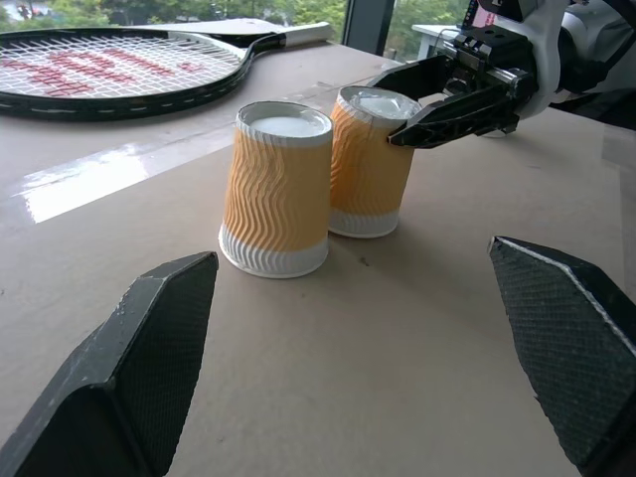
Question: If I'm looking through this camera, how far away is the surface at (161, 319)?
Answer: 7.1 centimeters or so.

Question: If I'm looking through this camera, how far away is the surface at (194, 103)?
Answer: 39.8 centimeters or so.

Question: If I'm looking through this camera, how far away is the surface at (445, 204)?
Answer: 32.3 centimeters or so.

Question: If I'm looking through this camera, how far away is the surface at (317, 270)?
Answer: 23.6 centimeters or so.

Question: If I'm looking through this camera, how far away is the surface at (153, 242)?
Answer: 23.1 centimeters or so.

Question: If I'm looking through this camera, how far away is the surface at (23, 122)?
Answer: 32.5 centimeters or so.

